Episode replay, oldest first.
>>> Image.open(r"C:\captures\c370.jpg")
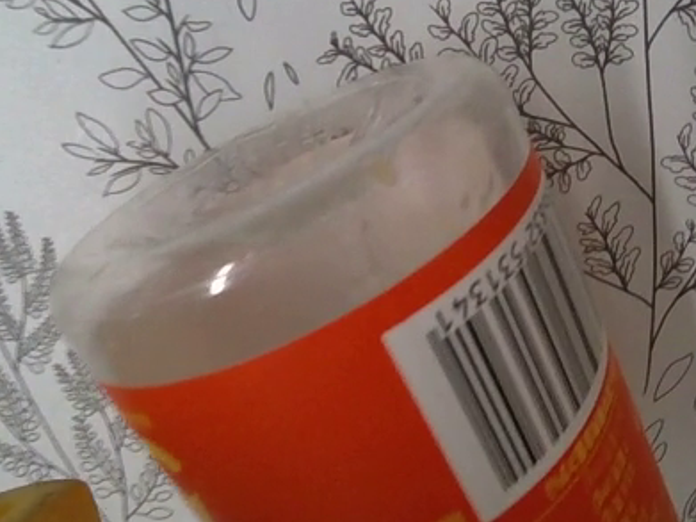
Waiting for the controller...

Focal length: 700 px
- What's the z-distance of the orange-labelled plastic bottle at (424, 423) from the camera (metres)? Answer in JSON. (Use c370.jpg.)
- {"estimate_m": 0.064}
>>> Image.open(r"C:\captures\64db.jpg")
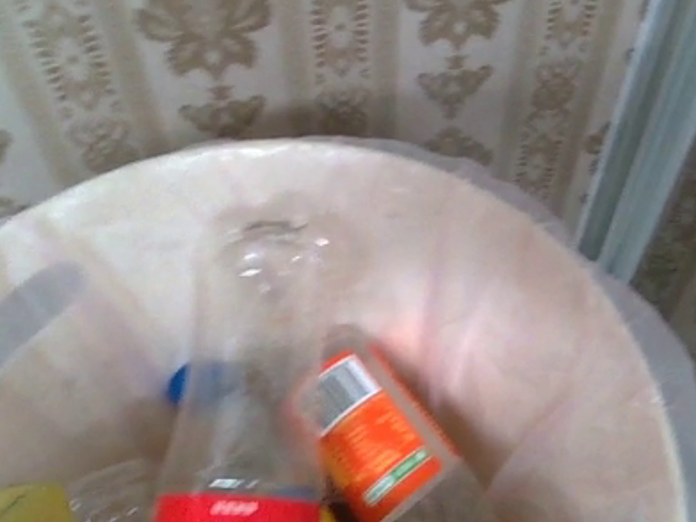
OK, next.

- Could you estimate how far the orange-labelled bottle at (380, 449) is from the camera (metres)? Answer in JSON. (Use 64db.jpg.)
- {"estimate_m": 0.329}
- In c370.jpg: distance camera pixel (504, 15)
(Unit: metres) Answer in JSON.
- {"estimate_m": 0.110}
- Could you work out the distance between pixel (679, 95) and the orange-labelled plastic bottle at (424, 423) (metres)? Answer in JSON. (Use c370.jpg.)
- {"estimate_m": 0.082}
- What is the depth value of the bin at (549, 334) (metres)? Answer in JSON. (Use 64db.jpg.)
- {"estimate_m": 0.276}
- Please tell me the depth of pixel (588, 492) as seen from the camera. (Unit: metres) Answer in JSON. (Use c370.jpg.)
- {"estimate_m": 0.074}
